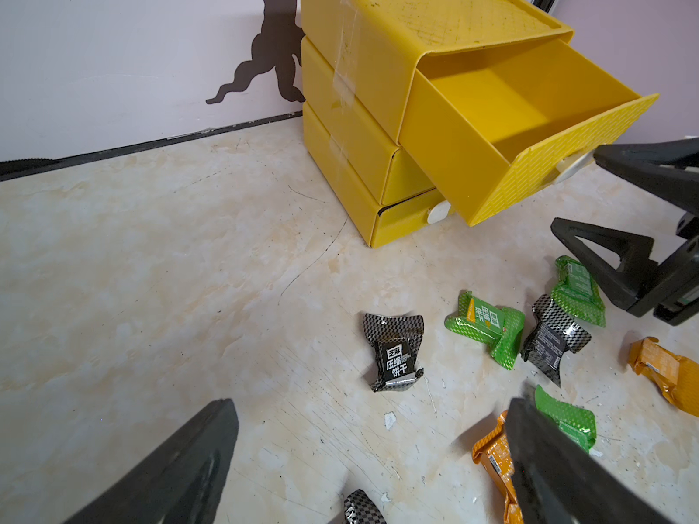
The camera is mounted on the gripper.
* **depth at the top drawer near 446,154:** 8.0 in.
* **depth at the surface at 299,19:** 17.5 in.
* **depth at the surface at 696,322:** 14.8 in.
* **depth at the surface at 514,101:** 11.9 in.
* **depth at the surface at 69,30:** 13.5 in.
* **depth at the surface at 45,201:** 14.2 in.
